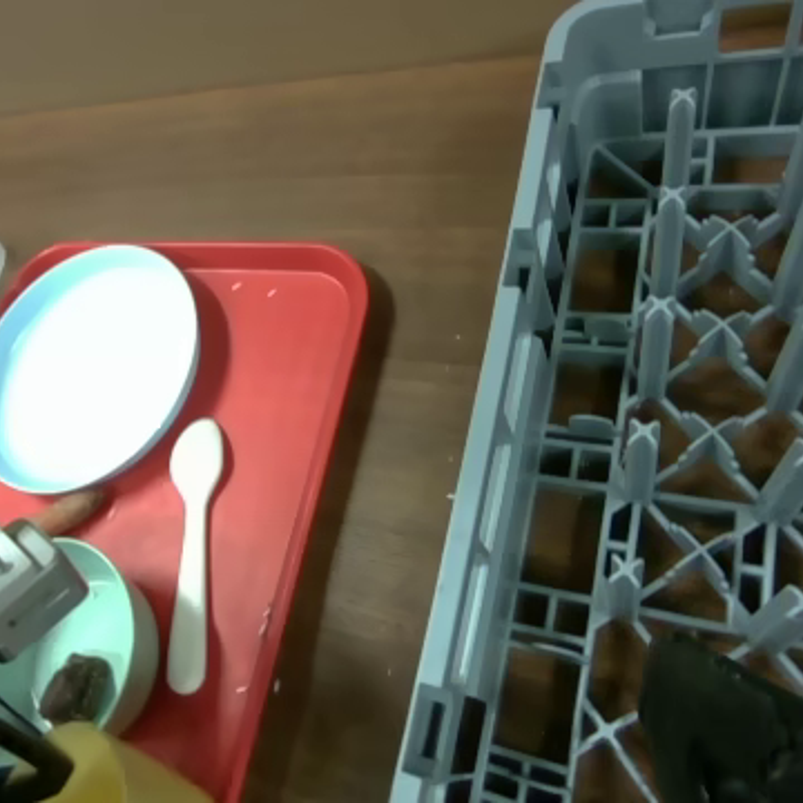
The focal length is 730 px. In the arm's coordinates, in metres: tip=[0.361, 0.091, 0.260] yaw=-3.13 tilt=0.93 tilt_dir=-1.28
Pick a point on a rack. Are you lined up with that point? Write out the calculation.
Rack: pixel (500, 409)
Where the gripper would land if lowered vertically: (509, 728)
Gap right in the picture ≈ 0.019 m
Gap up in the picture ≈ 0.113 m
Picture right, in the arm's axes = (cos(yaw), sin(yaw)) = (cos(-3.13), sin(-3.13)) = (-1.000, -0.012)
Picture up, in the arm's axes = (-sin(yaw), cos(yaw)) = (0.012, -1.000)
Move = gap right × picture right + gap up × picture up = 0.019 × (-1.000, -0.012) + 0.113 × (0.012, -1.000) = (-0.018, -0.113) m
Goal = tip + move = (0.361, 0.091) + (-0.018, -0.113) = (0.343, -0.022) m
Distance to move = √((-0.018)² + (-0.113)²) = 0.114 m
Lined up (within 0.02 m)? 0.114 ≥ 0.02, so no
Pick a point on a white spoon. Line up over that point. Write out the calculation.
White spoon: pixel (192, 556)
Where the gripper would land if lowered vertically: (509, 728)
Gap right in the picture ≈ -0.165 m
Gap up in the picture ≈ 0.091 m
Picture right, in the arm's axes = (cos(yaw), sin(yaw)) = (cos(-3.13), sin(-3.13)) = (-1.000, -0.012)
Picture up, in the arm's axes = (-sin(yaw), cos(yaw)) = (0.012, -1.000)
Move = gap right × picture right + gap up × picture up = -0.165 × (-1.000, -0.012) + 0.091 × (0.012, -1.000) = (0.166, -0.089) m
Goal = tip + move = (0.361, 0.091) + (0.166, -0.089) = (0.527, 0.002) m
Distance to move = √(0.166² + (-0.089)²) = 0.188 m
Lined up already (within 0.02 m)? 0.188 ≥ 0.02, so no
